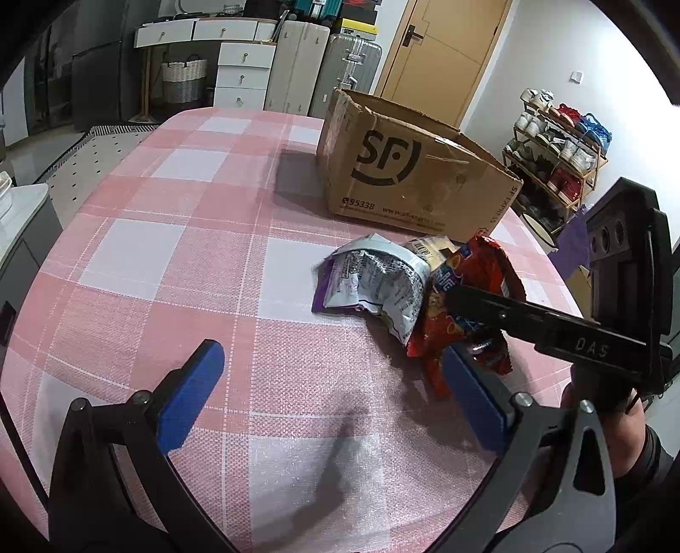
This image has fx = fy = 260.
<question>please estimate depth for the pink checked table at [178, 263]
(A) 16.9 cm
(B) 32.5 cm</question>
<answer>A</answer>
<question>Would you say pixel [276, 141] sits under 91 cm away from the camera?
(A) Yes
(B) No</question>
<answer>A</answer>
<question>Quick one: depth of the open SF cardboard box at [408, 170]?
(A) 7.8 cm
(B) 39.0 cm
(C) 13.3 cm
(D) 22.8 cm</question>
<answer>D</answer>
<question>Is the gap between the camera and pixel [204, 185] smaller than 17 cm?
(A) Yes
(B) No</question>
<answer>B</answer>
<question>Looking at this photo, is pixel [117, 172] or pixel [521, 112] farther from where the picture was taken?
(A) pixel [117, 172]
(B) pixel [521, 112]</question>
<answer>B</answer>
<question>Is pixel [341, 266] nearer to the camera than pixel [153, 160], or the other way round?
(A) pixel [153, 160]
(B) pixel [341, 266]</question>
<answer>B</answer>
